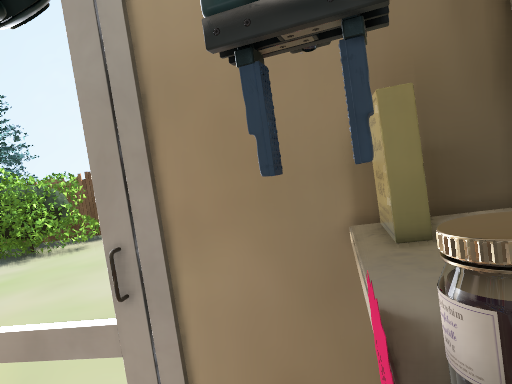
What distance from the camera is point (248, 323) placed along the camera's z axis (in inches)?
32.20

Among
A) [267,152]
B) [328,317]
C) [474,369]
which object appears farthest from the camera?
[328,317]

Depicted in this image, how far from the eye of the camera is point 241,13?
0.739 feet

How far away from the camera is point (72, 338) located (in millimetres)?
891

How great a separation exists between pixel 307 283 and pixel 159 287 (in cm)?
33.0

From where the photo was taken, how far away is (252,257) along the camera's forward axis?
0.804 m

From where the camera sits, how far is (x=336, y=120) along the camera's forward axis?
0.746 meters

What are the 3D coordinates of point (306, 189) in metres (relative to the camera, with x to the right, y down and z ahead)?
(0.105, -0.005, 0.769)

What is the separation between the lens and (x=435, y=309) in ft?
0.975

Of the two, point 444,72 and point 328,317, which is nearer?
point 444,72

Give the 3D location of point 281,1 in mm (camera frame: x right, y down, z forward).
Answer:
(15, -111, 217)

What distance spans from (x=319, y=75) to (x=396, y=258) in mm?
431

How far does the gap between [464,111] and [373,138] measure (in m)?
0.223

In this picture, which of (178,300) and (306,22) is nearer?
(306,22)

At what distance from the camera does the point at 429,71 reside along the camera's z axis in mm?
705

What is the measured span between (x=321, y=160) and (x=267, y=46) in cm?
52.9

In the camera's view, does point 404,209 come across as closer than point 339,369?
Yes

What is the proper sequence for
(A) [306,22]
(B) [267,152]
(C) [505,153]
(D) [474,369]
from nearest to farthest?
(D) [474,369] → (A) [306,22] → (B) [267,152] → (C) [505,153]

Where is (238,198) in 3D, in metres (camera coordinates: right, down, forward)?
(-0.038, 0.014, 0.800)

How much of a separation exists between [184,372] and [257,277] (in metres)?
0.283

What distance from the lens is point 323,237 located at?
770mm

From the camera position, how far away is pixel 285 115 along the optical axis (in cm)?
76.6

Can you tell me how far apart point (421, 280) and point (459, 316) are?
21.3 cm
